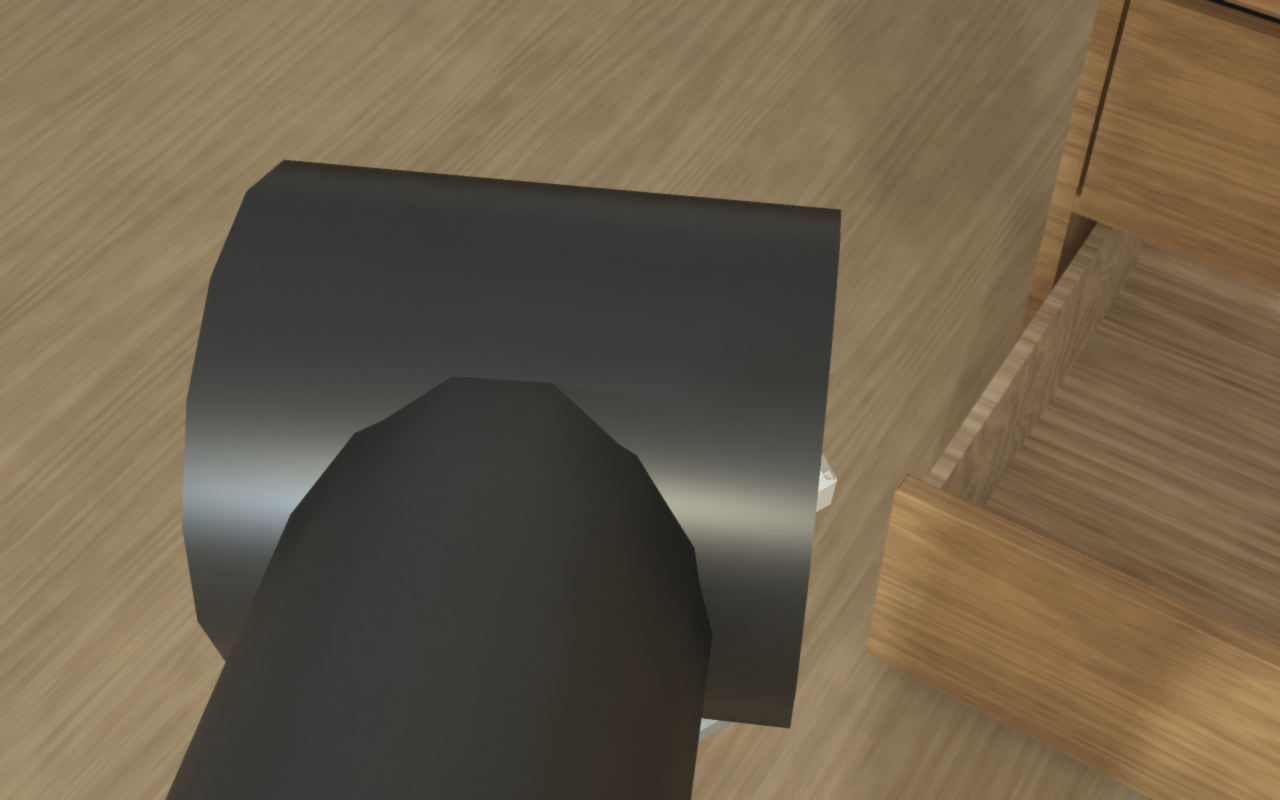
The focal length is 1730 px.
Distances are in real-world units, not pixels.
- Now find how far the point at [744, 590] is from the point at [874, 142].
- I'd say 0.851 m.
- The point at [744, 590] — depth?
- The camera is 0.273 m from the point at [744, 590].
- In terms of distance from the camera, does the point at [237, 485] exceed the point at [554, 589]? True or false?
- true
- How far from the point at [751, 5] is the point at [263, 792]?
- Close to 1.036 m.
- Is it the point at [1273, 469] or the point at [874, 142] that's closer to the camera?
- The point at [1273, 469].
